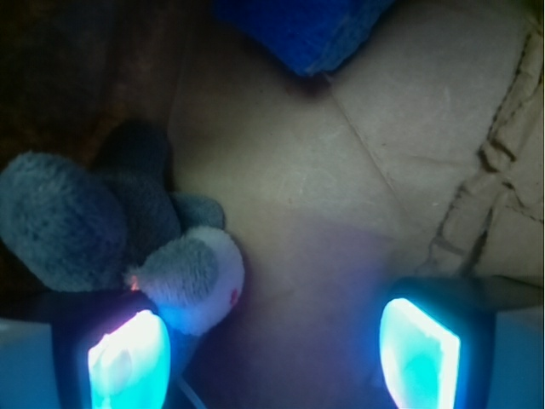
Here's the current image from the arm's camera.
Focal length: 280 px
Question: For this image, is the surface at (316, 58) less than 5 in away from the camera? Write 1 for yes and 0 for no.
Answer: 1

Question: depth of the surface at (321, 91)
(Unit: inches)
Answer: Around 3.2 in

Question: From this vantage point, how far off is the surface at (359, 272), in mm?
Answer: Around 77 mm

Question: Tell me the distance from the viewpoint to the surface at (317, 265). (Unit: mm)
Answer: Around 81 mm

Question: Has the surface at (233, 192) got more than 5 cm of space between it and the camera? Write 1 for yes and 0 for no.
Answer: 1

